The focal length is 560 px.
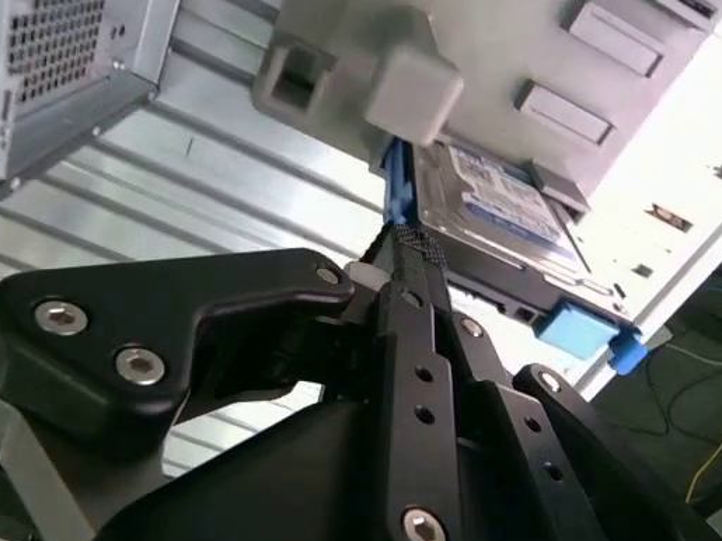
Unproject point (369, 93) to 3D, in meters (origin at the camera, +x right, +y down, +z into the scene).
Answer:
(0.003, -0.062, 0.196)

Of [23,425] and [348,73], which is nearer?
[23,425]

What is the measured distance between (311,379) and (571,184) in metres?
0.280

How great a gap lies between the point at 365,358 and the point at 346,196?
27.6cm

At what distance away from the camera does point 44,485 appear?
67 mm

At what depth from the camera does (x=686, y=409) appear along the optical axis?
151.9 cm

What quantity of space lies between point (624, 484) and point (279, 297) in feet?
0.227

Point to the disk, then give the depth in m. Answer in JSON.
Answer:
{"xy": [512, 213], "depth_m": 0.263}

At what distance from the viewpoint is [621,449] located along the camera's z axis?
103 mm

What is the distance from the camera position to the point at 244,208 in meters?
0.381

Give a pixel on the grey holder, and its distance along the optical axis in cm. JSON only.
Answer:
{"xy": [484, 13], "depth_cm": 30.4}

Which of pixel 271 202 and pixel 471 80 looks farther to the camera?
pixel 271 202

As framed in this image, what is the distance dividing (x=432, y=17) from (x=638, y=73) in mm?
119

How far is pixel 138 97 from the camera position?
0.308m

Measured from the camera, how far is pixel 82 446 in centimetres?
6.9

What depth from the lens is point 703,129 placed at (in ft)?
1.110

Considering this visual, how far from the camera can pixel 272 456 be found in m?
0.073

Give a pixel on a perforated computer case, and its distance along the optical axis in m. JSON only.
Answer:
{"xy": [37, 39], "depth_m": 0.209}

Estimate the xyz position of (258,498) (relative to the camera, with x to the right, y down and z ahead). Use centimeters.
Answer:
(-1.2, 2.7, 6.6)

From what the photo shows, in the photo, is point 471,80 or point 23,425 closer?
point 23,425
